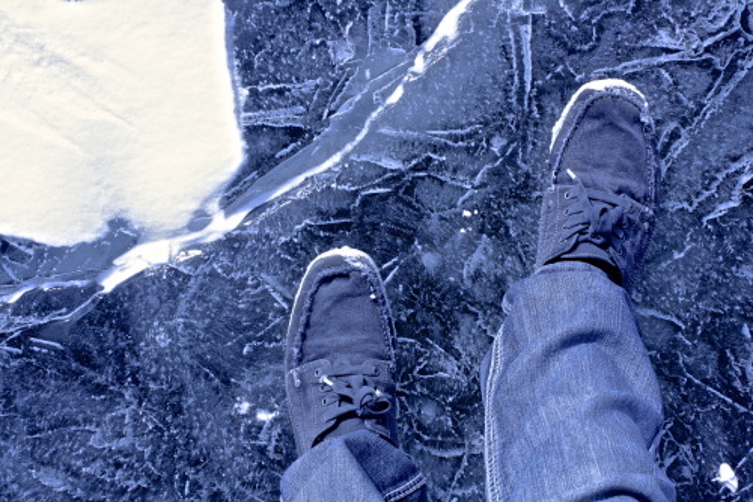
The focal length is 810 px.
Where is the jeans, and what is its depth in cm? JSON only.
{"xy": [532, 409], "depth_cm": 71.1}
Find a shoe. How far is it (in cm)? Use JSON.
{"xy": [601, 181], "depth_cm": 80.6}
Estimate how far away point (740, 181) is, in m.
0.819
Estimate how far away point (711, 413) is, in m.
0.807
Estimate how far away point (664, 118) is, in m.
0.823
